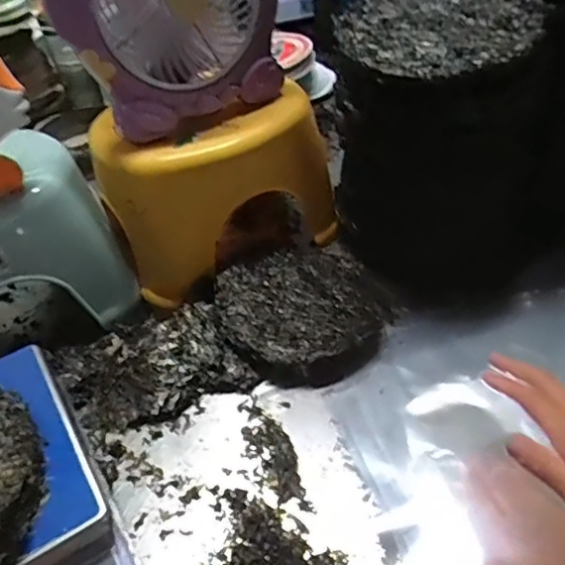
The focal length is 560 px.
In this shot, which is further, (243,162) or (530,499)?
(243,162)

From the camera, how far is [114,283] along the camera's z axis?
68.1 centimetres

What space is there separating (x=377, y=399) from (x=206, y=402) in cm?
18.3

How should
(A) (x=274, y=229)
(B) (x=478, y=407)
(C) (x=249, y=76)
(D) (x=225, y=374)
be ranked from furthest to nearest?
1. (A) (x=274, y=229)
2. (C) (x=249, y=76)
3. (D) (x=225, y=374)
4. (B) (x=478, y=407)

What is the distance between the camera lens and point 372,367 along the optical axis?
637 mm

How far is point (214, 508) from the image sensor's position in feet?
1.703

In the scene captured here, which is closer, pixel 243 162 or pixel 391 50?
pixel 391 50

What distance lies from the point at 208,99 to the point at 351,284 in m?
0.286

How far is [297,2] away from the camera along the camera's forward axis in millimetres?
1658

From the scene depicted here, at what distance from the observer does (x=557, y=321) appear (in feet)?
2.106

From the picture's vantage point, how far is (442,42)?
589 millimetres

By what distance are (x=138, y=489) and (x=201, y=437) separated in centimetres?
7.8

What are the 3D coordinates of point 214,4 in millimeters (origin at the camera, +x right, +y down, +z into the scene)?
(-78, -318, 654)

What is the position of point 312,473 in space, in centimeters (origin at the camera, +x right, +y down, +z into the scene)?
(2.9, 18.5, 54.1)

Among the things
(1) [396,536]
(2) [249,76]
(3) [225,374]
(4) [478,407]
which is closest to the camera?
(1) [396,536]

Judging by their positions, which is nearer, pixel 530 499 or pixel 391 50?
pixel 530 499

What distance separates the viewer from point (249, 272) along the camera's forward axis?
704 millimetres

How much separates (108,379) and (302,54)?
89.0 cm

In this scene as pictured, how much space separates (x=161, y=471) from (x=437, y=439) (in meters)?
0.273

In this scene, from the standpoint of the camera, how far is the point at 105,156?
650 millimetres

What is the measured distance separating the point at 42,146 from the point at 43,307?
8.61 inches

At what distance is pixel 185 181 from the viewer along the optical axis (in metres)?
0.680

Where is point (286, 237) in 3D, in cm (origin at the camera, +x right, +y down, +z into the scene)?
(0.7, -6.7, 84.8)
